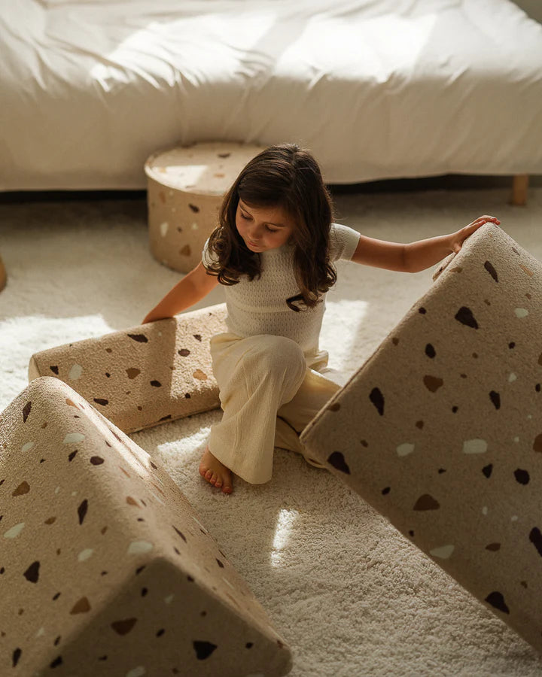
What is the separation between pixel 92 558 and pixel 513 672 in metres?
0.64

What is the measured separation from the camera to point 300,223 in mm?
1226

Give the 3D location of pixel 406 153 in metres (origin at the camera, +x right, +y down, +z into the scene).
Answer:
(0.42, -0.58, 2.21)

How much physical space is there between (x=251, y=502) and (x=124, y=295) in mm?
830

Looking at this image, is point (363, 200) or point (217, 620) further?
point (363, 200)

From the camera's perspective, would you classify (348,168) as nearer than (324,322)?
No

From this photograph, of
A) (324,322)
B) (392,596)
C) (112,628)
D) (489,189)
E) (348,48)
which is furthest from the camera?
(489,189)

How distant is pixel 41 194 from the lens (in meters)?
2.36

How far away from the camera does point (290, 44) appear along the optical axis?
86.0 inches

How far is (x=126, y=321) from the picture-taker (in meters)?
1.83

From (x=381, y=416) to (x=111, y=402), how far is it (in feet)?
2.25

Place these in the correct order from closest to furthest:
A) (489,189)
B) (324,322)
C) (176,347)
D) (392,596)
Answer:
(392,596) < (176,347) < (324,322) < (489,189)

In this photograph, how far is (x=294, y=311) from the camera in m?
1.38

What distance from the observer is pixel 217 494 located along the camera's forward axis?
134 centimetres

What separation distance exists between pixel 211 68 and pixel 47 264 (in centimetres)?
74

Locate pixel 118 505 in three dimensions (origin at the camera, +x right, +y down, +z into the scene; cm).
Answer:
(-19, 21, 90)

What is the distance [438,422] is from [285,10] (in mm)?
1964

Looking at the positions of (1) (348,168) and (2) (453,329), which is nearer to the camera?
(2) (453,329)

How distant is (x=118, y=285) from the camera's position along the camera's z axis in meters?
1.98

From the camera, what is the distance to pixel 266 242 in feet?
4.09

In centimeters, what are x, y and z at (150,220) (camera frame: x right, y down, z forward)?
(-35, -34, 204)

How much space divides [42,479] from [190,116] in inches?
53.9

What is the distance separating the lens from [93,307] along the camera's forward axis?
1.88 meters
